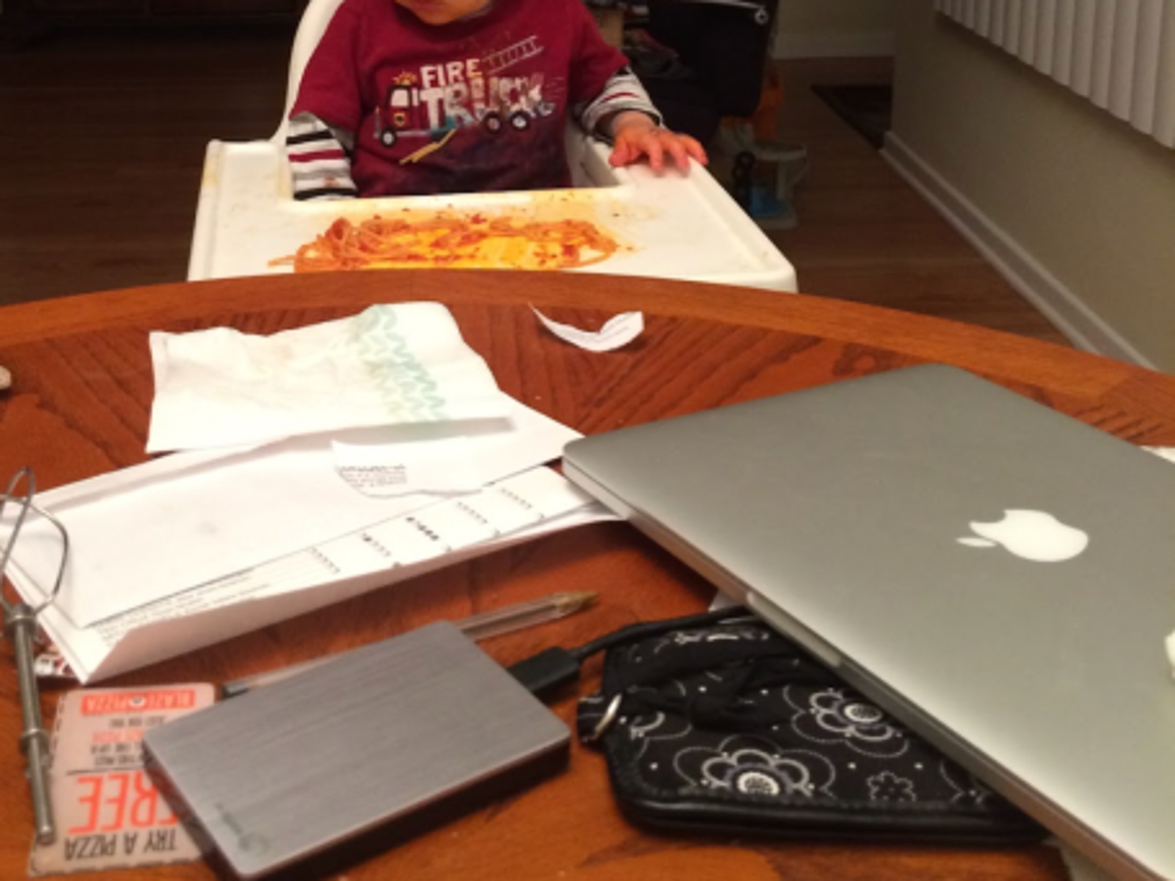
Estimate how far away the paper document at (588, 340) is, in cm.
78.8
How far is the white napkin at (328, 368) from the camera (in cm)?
71.1
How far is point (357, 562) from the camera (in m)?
0.531
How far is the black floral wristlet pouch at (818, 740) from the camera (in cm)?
42.6
